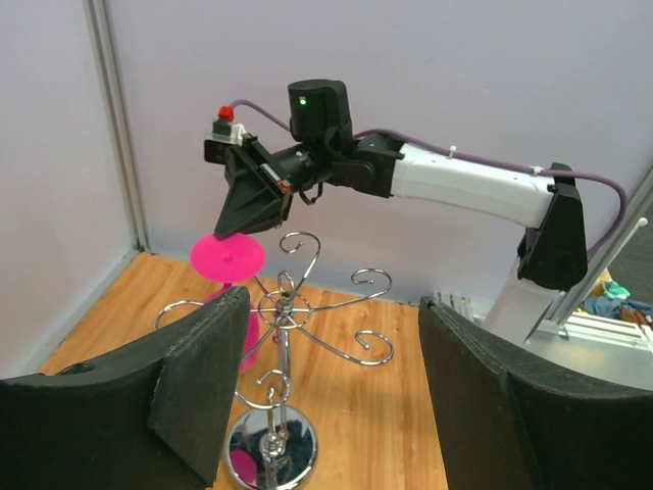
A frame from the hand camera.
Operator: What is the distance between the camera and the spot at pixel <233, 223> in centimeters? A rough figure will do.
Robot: 43 cm
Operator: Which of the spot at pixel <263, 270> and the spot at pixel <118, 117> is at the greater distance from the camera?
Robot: the spot at pixel <263, 270>
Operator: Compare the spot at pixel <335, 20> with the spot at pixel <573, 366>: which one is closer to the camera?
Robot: the spot at pixel <335, 20>
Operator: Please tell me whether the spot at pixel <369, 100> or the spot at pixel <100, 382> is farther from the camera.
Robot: the spot at pixel <369, 100>
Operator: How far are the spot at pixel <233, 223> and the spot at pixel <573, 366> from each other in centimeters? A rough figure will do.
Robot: 79 cm
